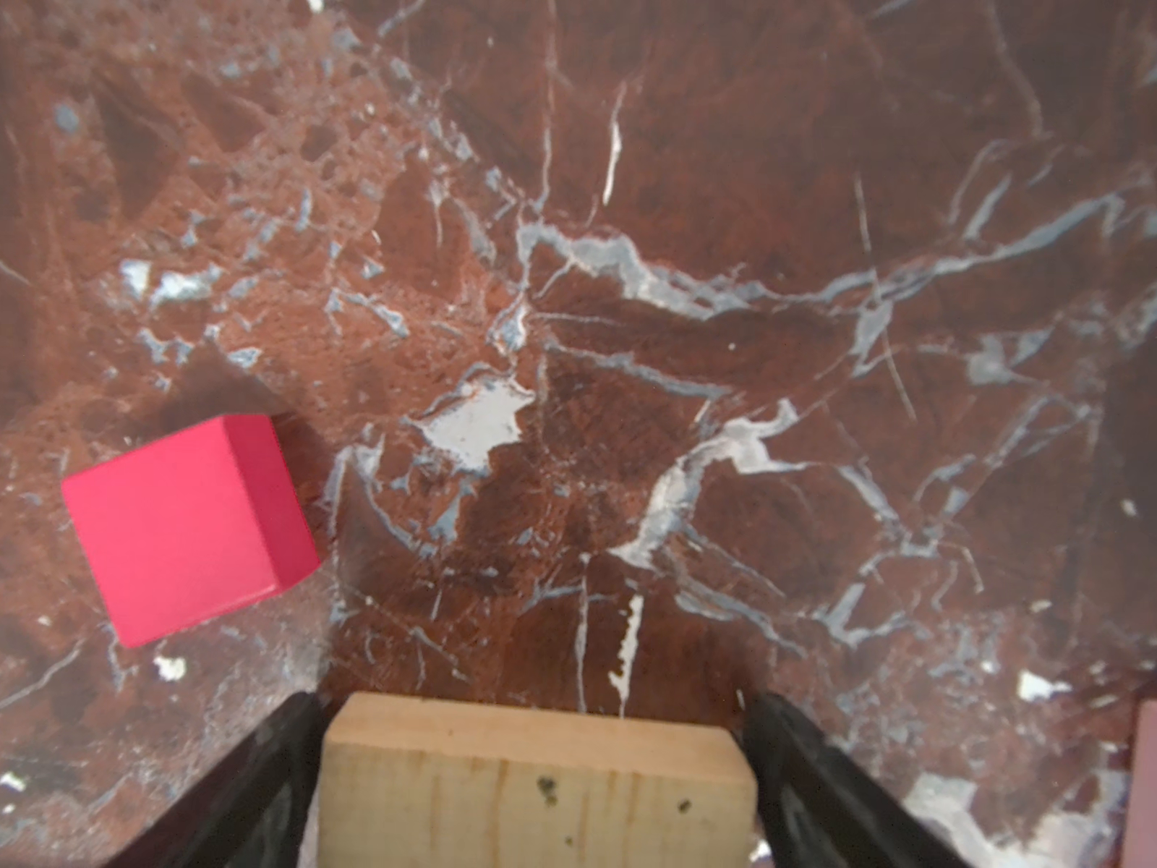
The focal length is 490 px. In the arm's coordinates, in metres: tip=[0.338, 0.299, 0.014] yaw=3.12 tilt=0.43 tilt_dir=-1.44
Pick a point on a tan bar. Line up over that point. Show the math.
Tan bar: at (537, 783)
Going straight down, the gripper lands at: (523, 717)
Offset right in the image ~ 0.003 m
Offset up in the image ~ -0.005 m
Image right, in the arm's axes = (cos(yaw), sin(yaw)) = (cos(3.12), sin(3.12)) = (-1.000, 0.022)
Image up, in the arm's axes = (-sin(yaw), cos(yaw)) = (-0.022, -1.000)
Move = offset right * image right + offset up * image up = 0.003 * (-1.000, 0.022) + (-0.005) * (-0.022, -1.000) = (-0.003, 0.005) m
New position = tip + move = (0.338, 0.299) + (-0.003, 0.005) = (0.335, 0.304) m
Distance to move = sqrt((-0.003)**2 + 0.005**2) = 0.006 m
Already lined up (within 0.02 m)? 0.006 < 0.02, so yes
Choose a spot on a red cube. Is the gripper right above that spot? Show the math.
Red cube: at (190, 526)
Going straight down, the gripper lands at: (523, 717)
Offset right in the image ~ -0.055 m
Offset up in the image ~ 0.037 m
Image right, in the arm's axes = (cos(yaw), sin(yaw)) = (cos(3.12), sin(3.12)) = (-1.000, 0.022)
Image up, in the arm's axes = (-sin(yaw), cos(yaw)) = (-0.022, -1.000)
Move = offset right * image right + offset up * image up = -0.055 * (-1.000, 0.022) + 0.037 * (-0.022, -1.000) = (0.054, -0.038) m
New position = tip + move = (0.338, 0.299) + (0.054, -0.038) = (0.392, 0.261) m
Distance to move = sqrt(0.054**2 + (-0.038)**2) = 0.066 m
Lined up (within 0.02 m)? 0.066 >= 0.02, so no
